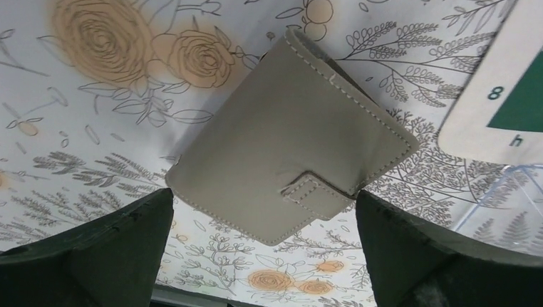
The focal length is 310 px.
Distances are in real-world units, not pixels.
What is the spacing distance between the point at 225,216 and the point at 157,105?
2.63 inches

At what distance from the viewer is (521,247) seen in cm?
21.1

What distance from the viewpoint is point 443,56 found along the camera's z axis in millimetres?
124

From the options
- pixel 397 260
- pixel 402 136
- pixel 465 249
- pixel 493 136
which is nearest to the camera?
pixel 465 249

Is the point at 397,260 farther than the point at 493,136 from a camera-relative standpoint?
No

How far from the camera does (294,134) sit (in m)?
0.13

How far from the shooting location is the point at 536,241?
8.10 inches

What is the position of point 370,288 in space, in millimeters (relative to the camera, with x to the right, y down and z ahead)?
(86, 118, 265)

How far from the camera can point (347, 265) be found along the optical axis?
23.9 cm

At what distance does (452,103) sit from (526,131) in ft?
0.13

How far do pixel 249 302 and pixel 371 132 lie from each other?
238 millimetres

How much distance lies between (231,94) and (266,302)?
230mm

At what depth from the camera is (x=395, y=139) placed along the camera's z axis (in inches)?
5.04

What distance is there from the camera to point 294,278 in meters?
0.26

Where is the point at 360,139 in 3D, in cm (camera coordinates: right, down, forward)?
(3.7, -0.6, 12.9)

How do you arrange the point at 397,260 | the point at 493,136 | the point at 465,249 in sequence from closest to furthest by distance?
the point at 465,249 < the point at 397,260 < the point at 493,136

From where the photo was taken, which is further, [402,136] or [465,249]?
[402,136]

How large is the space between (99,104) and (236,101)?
73 millimetres

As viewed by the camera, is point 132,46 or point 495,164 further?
point 495,164

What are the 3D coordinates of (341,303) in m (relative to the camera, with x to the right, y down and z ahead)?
(0.066, 0.141, 0.287)

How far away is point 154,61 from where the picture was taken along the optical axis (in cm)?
13.1

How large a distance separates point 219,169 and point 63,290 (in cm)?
8.3

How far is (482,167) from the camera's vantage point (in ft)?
0.54
